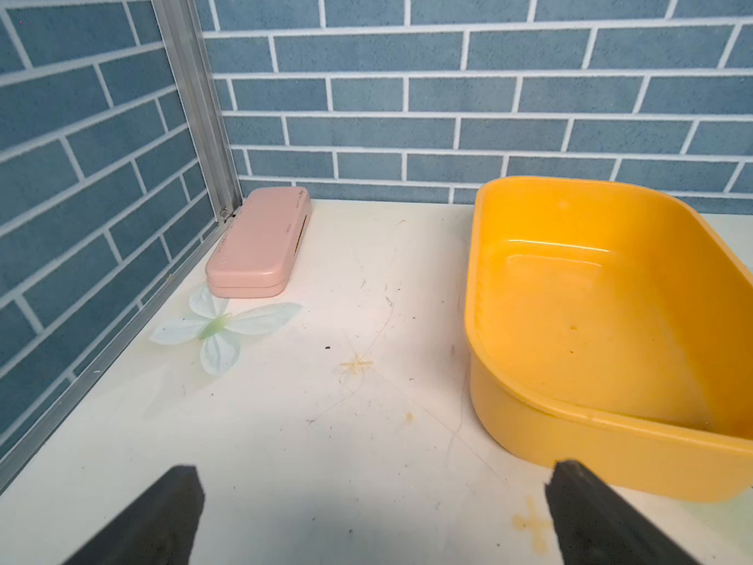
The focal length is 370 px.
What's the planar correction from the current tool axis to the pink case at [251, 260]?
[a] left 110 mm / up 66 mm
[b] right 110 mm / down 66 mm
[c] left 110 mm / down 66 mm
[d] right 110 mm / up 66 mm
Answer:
[c]
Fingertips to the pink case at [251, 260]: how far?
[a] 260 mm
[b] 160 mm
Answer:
[a]
